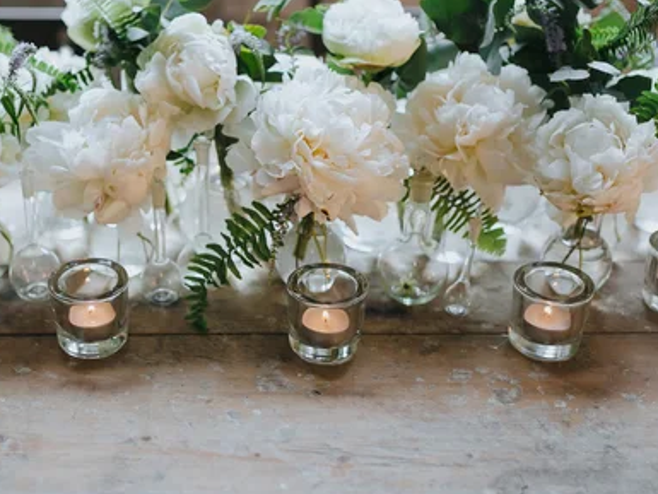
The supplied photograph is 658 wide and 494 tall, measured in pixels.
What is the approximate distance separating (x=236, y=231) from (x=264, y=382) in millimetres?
173

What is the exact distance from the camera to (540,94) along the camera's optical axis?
1104 millimetres

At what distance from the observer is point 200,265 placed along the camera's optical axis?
3.83 feet

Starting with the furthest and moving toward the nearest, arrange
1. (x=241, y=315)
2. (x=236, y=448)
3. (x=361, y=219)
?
(x=361, y=219) > (x=241, y=315) > (x=236, y=448)

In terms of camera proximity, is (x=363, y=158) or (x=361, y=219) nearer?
(x=363, y=158)

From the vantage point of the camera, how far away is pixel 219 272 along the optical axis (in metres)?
1.11

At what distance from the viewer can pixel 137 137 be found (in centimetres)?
102

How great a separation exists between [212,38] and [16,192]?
55 cm

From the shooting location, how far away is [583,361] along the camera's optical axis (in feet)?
3.69

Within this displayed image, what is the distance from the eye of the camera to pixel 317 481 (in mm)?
922

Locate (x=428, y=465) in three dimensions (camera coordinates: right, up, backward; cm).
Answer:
(10, -22, -95)

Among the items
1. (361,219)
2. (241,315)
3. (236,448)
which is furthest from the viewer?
(361,219)

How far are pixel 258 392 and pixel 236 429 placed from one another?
0.07 metres

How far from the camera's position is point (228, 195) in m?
1.23

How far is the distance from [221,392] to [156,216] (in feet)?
0.92

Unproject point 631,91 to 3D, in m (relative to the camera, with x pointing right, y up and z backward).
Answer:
(0.36, 0.19, -1.17)

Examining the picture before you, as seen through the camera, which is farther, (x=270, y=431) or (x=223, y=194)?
(x=223, y=194)

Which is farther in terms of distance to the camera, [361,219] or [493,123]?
[361,219]

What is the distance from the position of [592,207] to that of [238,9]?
222 centimetres

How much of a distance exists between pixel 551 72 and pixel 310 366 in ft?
1.50

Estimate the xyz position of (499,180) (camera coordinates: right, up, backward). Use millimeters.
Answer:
(192, 75, -1089)

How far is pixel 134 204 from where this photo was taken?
1.05 metres

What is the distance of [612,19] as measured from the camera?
1231 mm
